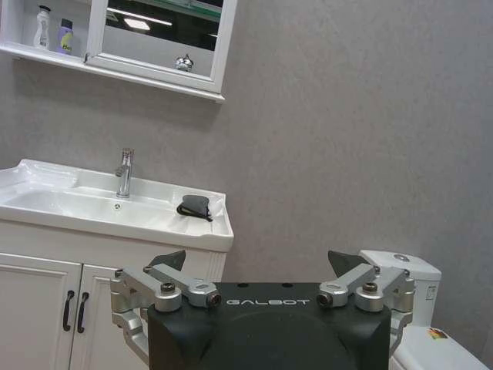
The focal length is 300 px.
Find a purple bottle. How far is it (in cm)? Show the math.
Location: (65, 34)
Edge pixels: (64, 53), (66, 19)
Apparent size = sqrt((66 - 64)^2 + (53 - 19)^2) = 34 px
Actual size: about 11.6 cm
Depth = focal length * actual size / apparent size = 300 * 11.6 / 34 = 102.4 cm
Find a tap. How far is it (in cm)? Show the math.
Location: (124, 171)
Edge pixels: (121, 197), (126, 148)
Apparent size = sqrt((126 - 121)^2 + (197 - 148)^2) = 49 px
Actual size: about 18.9 cm
Depth = focal length * actual size / apparent size = 300 * 18.9 / 49 = 115.7 cm
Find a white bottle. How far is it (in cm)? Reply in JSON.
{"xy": [41, 38], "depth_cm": 102.1}
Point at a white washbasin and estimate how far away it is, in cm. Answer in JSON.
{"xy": [41, 193], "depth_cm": 100.4}
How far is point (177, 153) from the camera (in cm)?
121.3
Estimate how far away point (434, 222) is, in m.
1.38
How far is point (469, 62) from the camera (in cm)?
125.4
